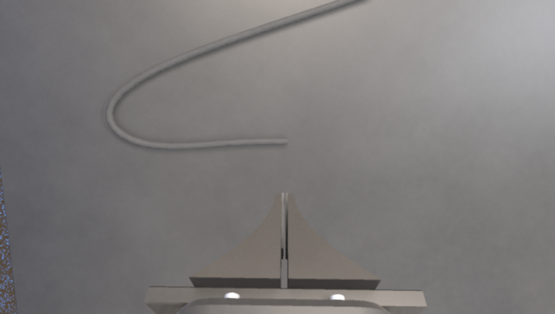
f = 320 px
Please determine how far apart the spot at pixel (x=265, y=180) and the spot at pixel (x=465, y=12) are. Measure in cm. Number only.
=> 24.0
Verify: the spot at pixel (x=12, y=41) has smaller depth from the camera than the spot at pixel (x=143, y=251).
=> yes
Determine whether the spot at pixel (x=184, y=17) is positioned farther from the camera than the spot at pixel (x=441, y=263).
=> no
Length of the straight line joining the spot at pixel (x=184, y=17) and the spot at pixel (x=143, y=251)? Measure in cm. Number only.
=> 22.6
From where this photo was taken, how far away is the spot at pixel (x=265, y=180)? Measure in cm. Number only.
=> 31.0
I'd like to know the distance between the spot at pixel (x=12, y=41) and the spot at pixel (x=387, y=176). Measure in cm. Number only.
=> 35.5
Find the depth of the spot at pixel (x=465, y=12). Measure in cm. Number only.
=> 28.6
